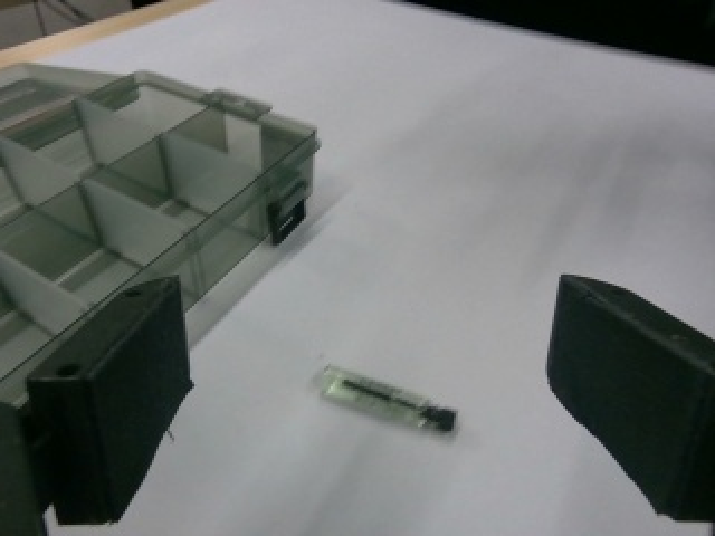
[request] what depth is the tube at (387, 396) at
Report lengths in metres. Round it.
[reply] Around 0.18 m.
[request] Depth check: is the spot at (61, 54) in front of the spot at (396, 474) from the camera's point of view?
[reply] No
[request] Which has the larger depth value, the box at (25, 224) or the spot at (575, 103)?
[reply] The more distant is the spot at (575, 103).
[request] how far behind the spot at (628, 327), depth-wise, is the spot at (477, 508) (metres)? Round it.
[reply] 0.09 m behind.
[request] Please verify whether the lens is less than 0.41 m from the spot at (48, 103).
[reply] Yes
